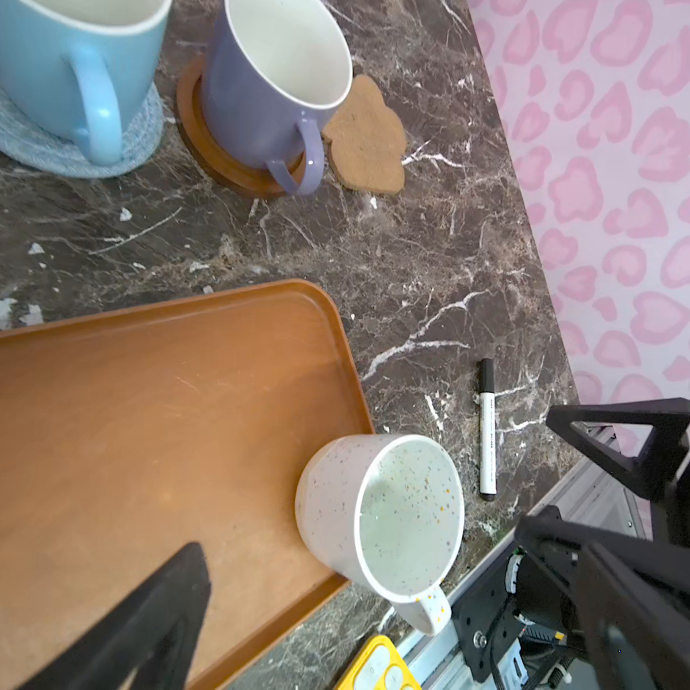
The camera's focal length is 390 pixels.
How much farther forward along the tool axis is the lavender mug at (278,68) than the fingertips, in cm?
30.6 cm
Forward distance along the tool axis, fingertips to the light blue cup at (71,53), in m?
0.142 m
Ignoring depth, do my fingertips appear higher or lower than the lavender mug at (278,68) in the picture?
lower
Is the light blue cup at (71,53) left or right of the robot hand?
left
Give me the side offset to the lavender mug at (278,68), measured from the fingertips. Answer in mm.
83 mm left
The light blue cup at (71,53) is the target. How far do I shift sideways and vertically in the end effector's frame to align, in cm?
13.4 cm left and 11.8 cm up
